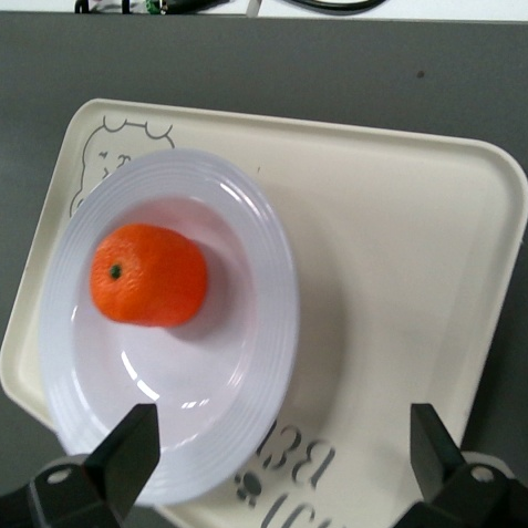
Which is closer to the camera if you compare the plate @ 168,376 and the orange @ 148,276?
The orange

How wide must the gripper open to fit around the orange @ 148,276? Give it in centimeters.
7.4 cm

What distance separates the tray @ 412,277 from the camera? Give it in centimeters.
23.6 cm

